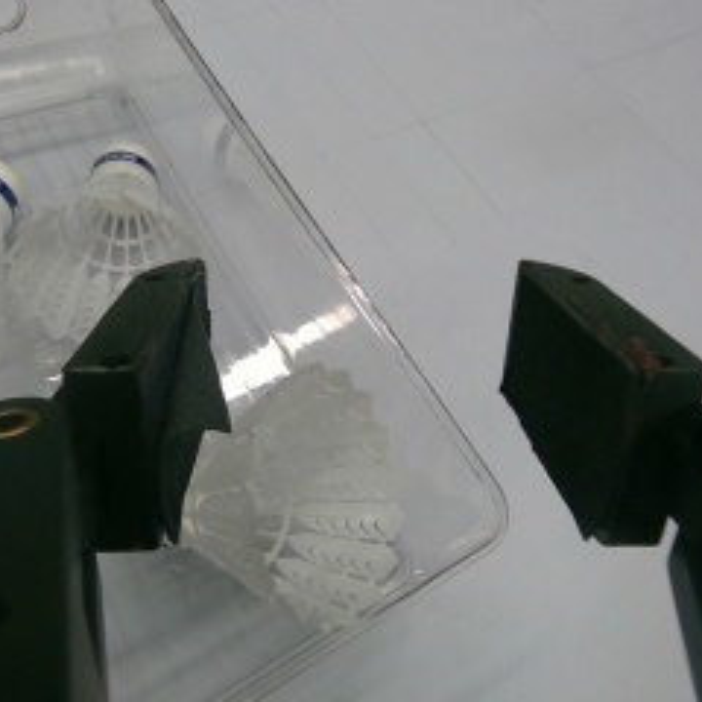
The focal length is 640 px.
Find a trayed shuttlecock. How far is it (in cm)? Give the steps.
Position in the image: (89, 244)
Opposite edges: (19, 303), (159, 193)
Size in the image = √((159 − 19)² + (303 − 193)²) = 178 px
True size ≈ 6.5 cm
Distance = focal length × true size ÷ size in the image = 640 × 6.5 ÷ 178 = 23.4 cm
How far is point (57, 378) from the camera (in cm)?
22.1
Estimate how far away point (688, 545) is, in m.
0.077
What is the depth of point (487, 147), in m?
0.317
